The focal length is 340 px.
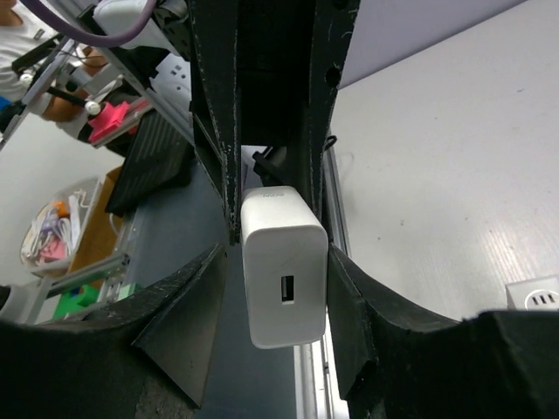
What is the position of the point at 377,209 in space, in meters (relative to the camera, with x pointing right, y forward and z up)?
(0.142, 0.534, -0.003)

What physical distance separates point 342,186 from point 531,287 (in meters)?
0.327

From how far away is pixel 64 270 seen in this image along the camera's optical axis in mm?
1118

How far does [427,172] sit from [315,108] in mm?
417

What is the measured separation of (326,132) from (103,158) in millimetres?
1658

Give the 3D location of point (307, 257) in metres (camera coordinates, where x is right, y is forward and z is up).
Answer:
(0.008, 0.128, -0.018)

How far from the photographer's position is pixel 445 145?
53.9cm

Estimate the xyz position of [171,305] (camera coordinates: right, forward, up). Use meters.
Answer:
(-0.028, 0.082, -0.023)

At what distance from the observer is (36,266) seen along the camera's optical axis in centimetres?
115.0

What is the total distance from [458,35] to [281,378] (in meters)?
0.701

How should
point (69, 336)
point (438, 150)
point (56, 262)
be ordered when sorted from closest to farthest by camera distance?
point (69, 336)
point (438, 150)
point (56, 262)

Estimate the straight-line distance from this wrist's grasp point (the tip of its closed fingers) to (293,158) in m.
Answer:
0.063

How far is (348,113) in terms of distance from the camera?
70.2 centimetres

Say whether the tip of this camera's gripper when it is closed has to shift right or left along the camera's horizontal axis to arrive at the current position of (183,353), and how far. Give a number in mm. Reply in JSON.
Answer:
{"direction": "left", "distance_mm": 22}

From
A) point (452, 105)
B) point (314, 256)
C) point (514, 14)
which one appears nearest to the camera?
point (314, 256)

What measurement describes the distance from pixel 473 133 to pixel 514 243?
19.5cm

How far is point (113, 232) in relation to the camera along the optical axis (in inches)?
43.43

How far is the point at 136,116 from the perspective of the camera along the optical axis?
4.110 ft

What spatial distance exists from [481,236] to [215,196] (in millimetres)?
535

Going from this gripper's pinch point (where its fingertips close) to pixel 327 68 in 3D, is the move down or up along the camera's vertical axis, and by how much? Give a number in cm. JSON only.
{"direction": "up", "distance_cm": 8.4}

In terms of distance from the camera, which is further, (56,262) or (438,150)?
(56,262)

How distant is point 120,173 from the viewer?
1.044m

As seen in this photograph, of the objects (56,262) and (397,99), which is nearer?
(397,99)

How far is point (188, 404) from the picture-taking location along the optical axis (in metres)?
0.093

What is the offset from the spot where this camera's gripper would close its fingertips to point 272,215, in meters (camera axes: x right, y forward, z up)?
(0.000, -0.014, 0.016)

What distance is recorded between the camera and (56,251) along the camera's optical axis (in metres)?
1.139

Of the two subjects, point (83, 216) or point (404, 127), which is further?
point (83, 216)
